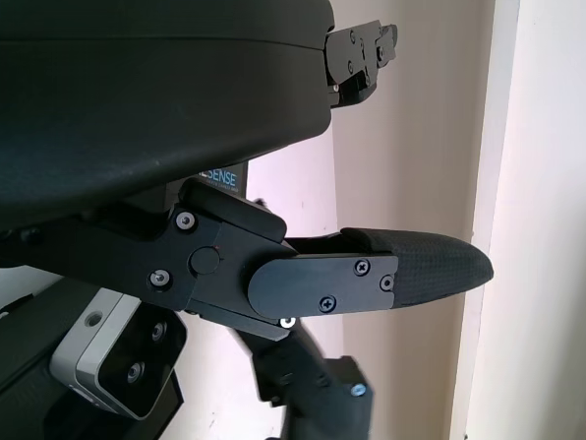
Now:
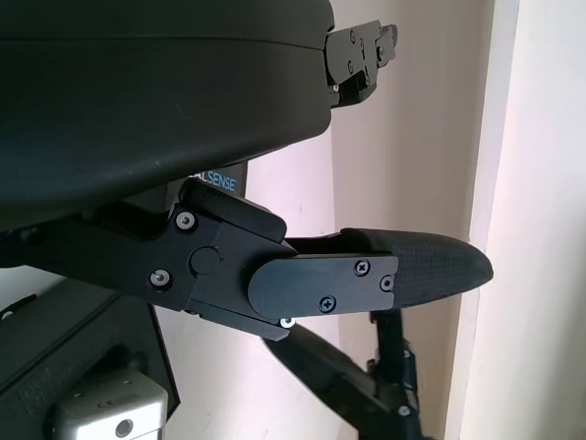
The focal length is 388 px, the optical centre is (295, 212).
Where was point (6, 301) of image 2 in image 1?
[3, 301]
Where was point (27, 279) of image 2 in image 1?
[23, 279]
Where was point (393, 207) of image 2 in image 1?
[392, 202]
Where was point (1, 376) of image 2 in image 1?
out of view
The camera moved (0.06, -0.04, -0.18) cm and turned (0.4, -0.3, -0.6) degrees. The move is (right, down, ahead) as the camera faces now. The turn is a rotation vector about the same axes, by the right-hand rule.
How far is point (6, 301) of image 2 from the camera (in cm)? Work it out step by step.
Same point in image 1: (3, 301)
Lens distortion: small
With the camera's turn undone = (3, 301) rotated by (-0.4, 0.3, 0.6) degrees = (5, 300)
Shift in x = 5 − 6 = -1 px, too small to triangulate
Estimated depth ≈ 13.5 cm
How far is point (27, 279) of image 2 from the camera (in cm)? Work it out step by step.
Same point in image 1: (23, 279)
Lens distortion: small
With the camera's turn undone = (23, 279) rotated by (-0.4, 0.3, 0.6) degrees = (25, 279)
Shift in x = 25 − 27 = -2 px, too small to triangulate
Estimated depth ≈ 14.1 cm
